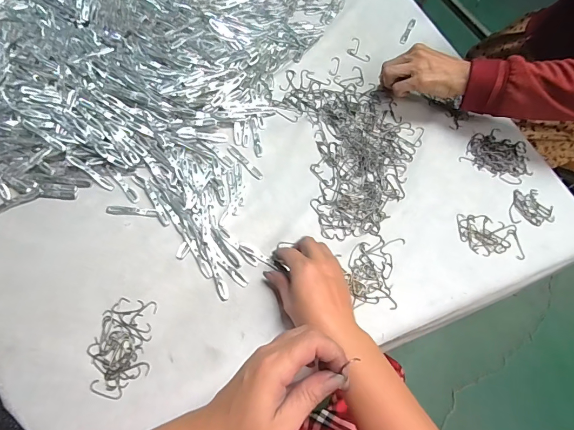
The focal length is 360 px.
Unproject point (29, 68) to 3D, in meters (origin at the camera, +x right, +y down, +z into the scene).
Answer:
(-0.369, -0.210, 0.511)

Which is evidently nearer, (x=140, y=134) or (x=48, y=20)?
(x=140, y=134)

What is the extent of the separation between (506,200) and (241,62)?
449 mm

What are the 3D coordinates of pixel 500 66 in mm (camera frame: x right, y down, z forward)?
(292, -203, 486)

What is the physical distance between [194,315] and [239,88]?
0.341m

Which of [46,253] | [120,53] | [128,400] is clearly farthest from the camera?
[120,53]

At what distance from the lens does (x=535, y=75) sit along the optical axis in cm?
46.8

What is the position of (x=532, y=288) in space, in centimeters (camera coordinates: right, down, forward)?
(87.2, 26.1, 126.7)

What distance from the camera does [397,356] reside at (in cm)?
117.4

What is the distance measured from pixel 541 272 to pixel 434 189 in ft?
0.563

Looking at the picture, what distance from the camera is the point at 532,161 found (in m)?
0.542

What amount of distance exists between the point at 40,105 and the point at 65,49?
0.112 metres

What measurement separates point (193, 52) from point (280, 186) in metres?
0.260

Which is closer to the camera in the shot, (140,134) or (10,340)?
(10,340)

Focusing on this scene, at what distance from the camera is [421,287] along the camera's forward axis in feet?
1.461

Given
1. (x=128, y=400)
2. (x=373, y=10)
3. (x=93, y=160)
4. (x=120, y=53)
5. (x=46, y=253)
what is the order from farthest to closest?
(x=373, y=10) → (x=120, y=53) → (x=93, y=160) → (x=46, y=253) → (x=128, y=400)

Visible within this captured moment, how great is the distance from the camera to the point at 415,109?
0.574m

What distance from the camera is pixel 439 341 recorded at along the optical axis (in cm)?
112.0

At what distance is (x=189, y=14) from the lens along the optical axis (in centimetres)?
61.3

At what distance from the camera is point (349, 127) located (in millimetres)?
543

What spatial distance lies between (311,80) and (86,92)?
338 mm

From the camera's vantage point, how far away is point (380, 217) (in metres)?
0.478
